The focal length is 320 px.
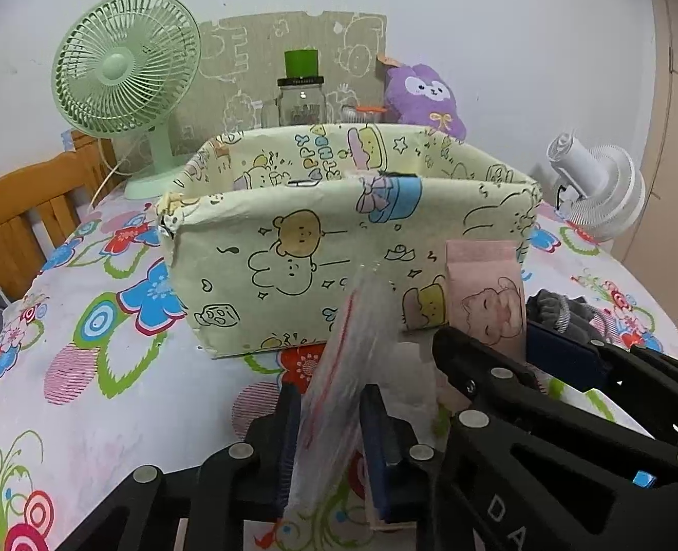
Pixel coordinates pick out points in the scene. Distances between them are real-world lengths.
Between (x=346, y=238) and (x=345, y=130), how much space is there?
0.504ft

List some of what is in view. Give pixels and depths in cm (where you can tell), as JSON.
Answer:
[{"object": "pale green cartoon-print fabric box", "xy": [324, 249], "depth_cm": 13.9}, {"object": "wooden chair", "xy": [5, 228]}, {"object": "pink pack", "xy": [486, 290], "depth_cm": 12.4}, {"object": "clear plastic bag", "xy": [355, 362]}]

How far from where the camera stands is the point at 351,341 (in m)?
0.12

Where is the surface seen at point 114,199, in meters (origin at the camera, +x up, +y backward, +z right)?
(0.140, -0.426, -0.374)

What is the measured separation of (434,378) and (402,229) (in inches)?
3.14

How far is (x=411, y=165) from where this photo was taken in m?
0.27

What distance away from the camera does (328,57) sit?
1.662ft

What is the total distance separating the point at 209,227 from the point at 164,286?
150 millimetres

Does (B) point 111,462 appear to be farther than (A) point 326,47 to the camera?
No

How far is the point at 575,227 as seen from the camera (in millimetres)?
340

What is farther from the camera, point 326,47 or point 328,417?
point 326,47

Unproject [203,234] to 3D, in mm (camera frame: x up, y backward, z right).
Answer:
(18, -119, -54)

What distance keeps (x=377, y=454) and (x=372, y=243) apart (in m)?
0.09

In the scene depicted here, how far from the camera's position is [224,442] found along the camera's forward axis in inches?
5.23

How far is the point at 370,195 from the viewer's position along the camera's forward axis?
0.413ft

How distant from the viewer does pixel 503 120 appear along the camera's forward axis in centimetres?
64.2

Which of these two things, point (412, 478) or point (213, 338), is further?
point (213, 338)

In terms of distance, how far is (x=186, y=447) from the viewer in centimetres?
12.8
